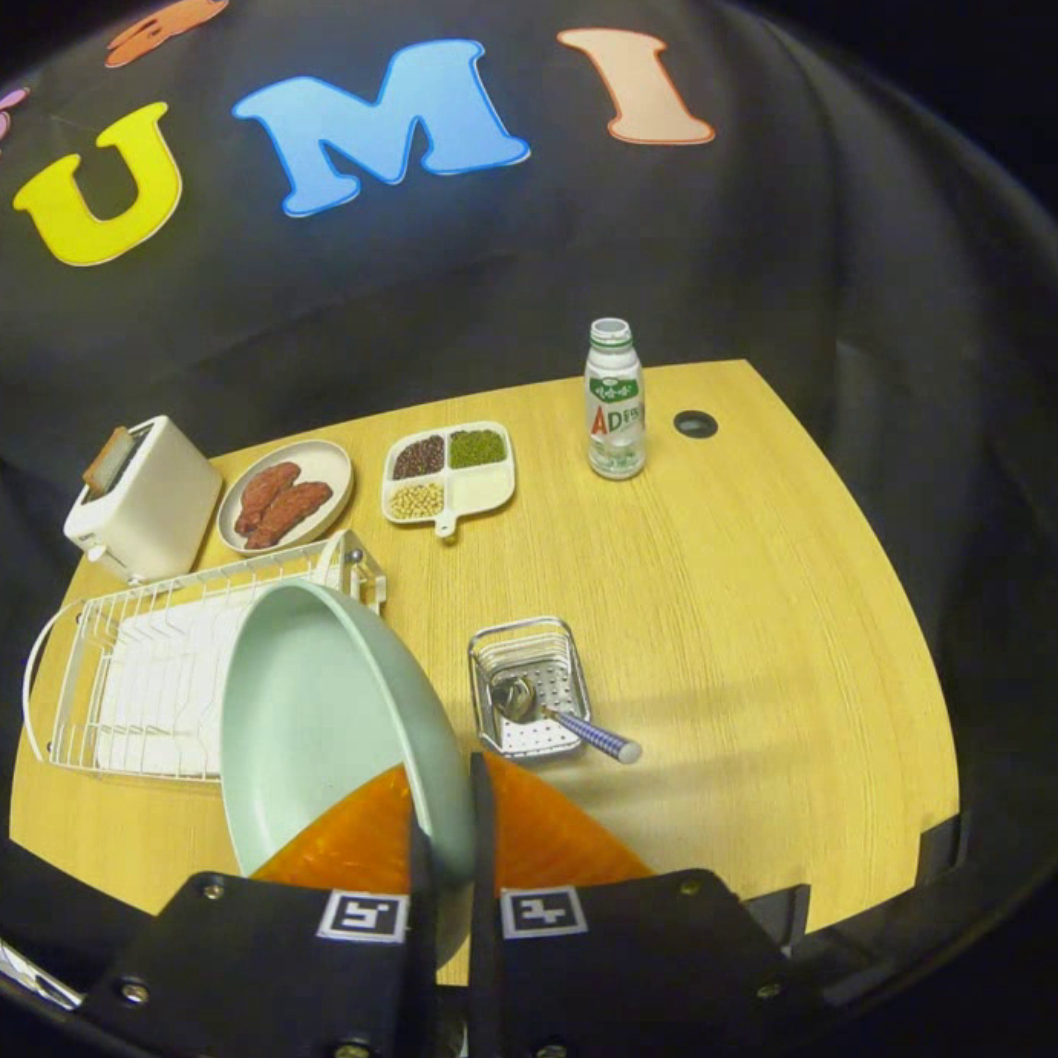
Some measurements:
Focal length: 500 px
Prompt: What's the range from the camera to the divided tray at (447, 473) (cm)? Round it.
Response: 57 centimetres

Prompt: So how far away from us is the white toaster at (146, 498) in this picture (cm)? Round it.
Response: 52 centimetres

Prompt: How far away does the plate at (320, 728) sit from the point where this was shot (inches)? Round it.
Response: 8 inches

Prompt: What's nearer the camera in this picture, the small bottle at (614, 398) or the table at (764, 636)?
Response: the table

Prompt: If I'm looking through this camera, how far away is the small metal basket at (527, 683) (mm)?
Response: 371 millimetres

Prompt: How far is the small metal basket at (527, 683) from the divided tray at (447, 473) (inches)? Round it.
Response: 12 inches

